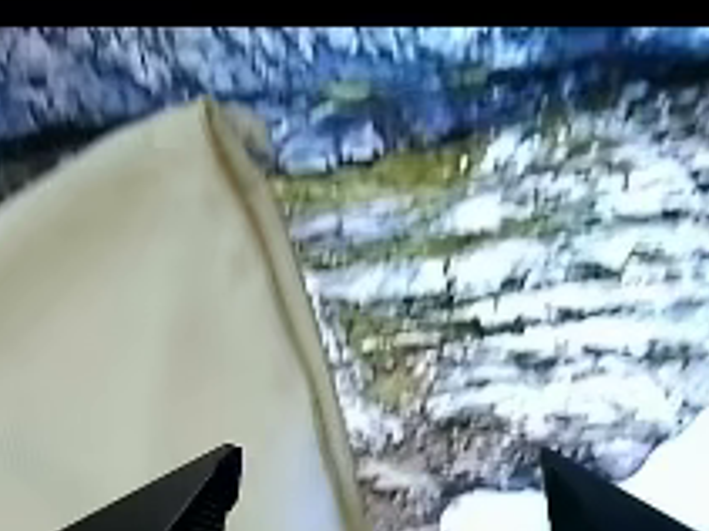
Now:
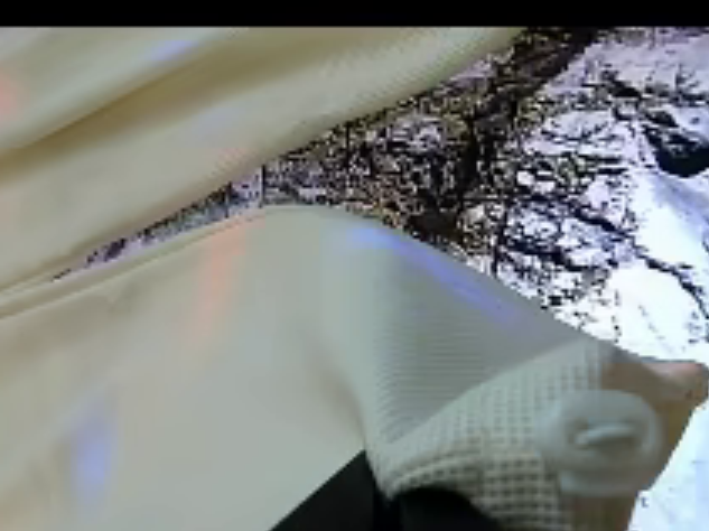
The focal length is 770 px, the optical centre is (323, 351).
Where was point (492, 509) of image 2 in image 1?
moved
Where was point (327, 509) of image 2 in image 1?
on the gripper
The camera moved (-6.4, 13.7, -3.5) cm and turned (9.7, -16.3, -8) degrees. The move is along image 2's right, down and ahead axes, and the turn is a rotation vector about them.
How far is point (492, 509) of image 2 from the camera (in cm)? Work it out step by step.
In image 1: it moved, so can't triangulate
Depth by eye ≈ 12.4 cm
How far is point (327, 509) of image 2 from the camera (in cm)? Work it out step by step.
In image 1: it moves with the camera, so can't triangulate
Depth by eye ≈ 12.9 cm
